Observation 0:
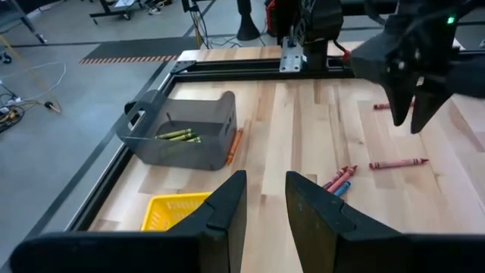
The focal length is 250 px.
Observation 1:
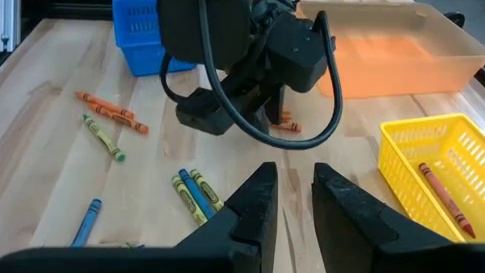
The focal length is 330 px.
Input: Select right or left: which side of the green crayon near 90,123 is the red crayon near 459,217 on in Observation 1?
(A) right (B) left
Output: A
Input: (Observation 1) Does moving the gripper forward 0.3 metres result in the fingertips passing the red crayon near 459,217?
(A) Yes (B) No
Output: A
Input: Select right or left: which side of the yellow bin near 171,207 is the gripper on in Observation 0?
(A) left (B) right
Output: B
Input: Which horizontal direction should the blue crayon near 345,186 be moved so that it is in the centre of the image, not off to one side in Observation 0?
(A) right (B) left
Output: B
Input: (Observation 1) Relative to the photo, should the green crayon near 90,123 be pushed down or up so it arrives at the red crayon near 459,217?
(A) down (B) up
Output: A
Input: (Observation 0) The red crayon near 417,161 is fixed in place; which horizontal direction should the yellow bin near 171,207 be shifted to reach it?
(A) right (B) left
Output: A
